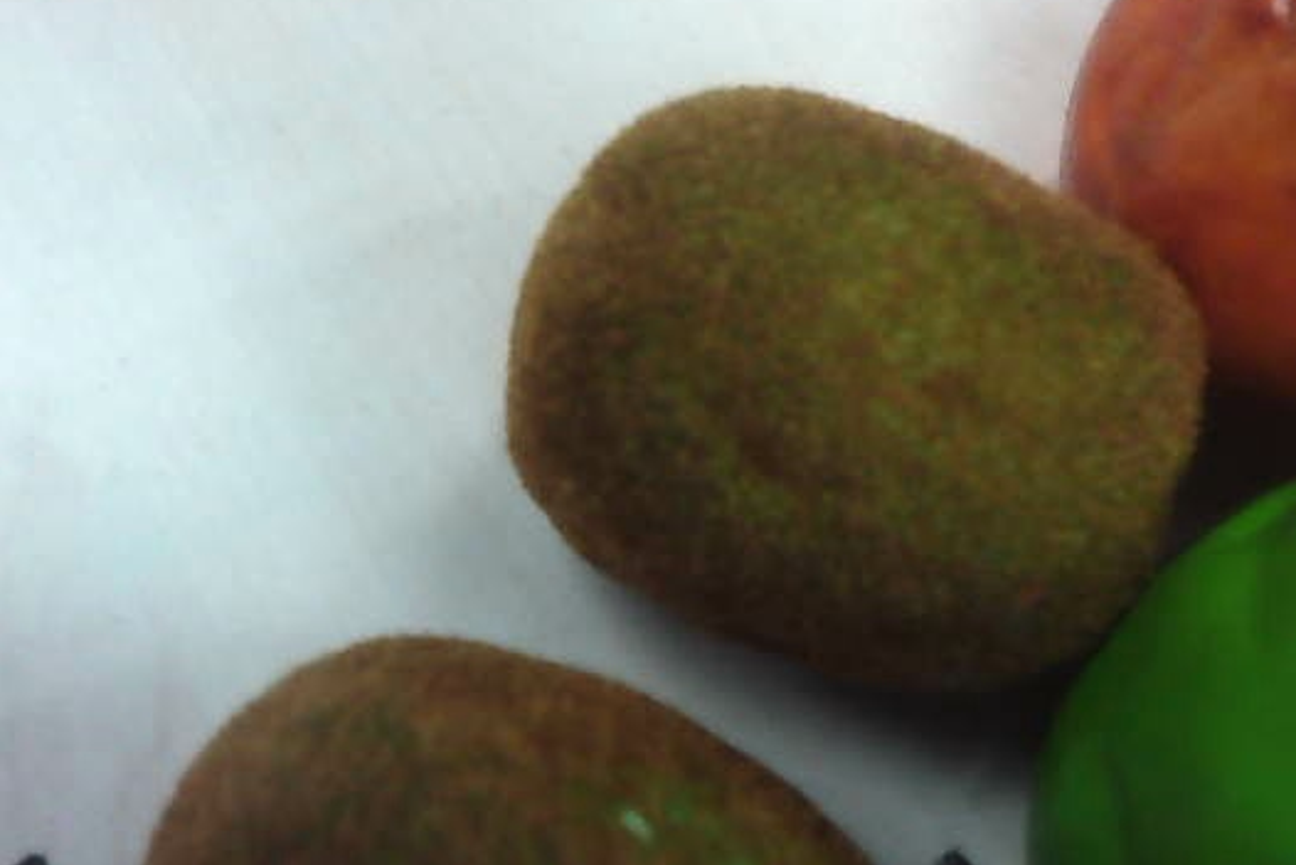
Question: Is the kiwi at [858, 397] more than 8.9 cm wide, edge to edge? Reply YES or NO.
Answer: NO

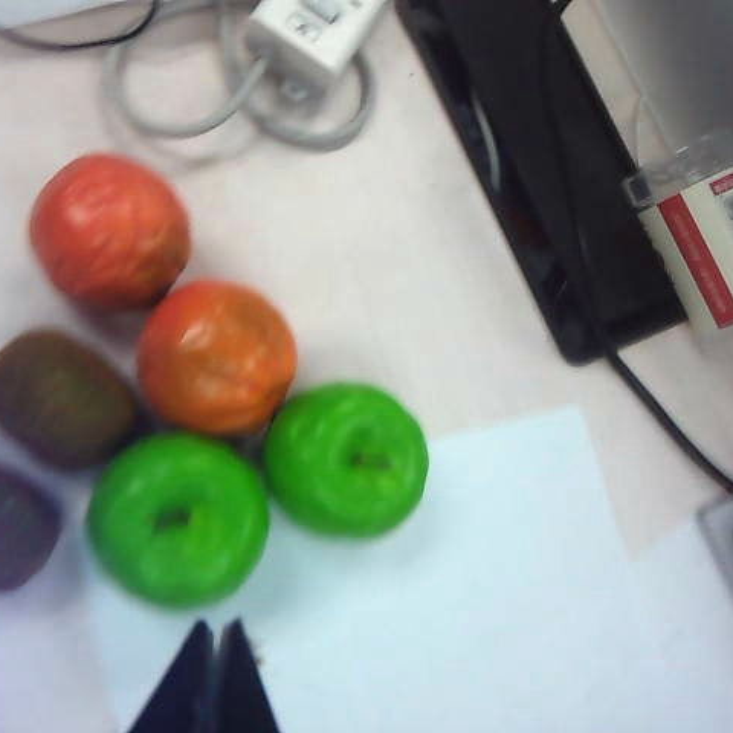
Question: Is the apple at [345, 458] more than 20 cm wide, edge to edge? Reply YES or NO.
Answer: NO

